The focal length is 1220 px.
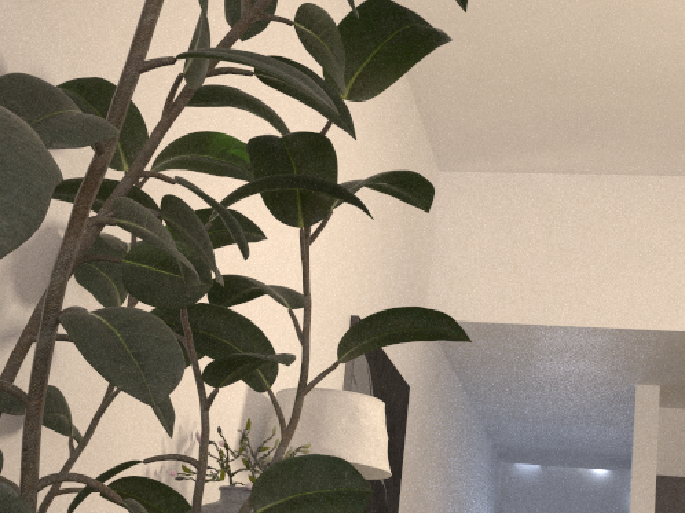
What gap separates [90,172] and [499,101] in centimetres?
475

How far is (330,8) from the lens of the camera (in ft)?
13.5

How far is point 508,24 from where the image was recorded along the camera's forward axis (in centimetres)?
496

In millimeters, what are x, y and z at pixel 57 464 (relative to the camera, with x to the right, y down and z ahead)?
(-528, 384, 2241)

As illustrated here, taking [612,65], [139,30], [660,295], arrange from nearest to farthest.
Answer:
1. [139,30]
2. [612,65]
3. [660,295]

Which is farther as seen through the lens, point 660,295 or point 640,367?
point 640,367

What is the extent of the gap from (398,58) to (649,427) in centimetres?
572

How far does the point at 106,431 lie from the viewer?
245 centimetres

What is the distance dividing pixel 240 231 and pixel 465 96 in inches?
166

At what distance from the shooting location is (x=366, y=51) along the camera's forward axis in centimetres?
176

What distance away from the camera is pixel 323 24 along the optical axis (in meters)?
1.62

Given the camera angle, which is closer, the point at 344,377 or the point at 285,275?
the point at 285,275

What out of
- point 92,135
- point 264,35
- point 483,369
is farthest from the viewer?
point 483,369

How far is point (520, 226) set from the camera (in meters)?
6.33

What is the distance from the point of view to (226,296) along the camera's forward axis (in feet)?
6.34

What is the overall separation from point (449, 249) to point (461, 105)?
0.93m

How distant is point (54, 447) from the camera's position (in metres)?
2.23

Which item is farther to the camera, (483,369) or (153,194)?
(483,369)

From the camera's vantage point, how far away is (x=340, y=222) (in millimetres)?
4361

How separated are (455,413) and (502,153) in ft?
6.55

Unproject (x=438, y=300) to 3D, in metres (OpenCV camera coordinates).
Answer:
(0.49, 0.23, 6.29)

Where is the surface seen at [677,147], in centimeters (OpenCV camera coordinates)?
(162, -52, 591)

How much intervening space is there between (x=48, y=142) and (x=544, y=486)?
32.7 ft
